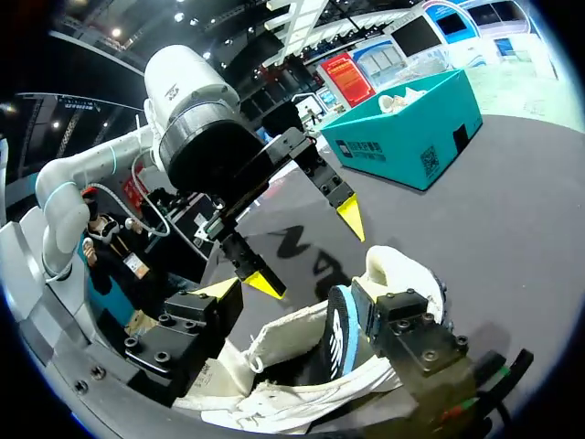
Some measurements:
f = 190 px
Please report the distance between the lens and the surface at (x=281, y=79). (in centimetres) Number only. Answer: 556
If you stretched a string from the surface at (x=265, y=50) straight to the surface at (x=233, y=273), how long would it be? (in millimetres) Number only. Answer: 6893
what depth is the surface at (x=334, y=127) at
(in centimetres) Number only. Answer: 45
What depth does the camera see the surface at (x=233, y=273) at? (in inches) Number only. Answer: 19
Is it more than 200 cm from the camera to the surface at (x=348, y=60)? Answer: Yep
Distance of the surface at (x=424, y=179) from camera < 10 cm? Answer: Nope
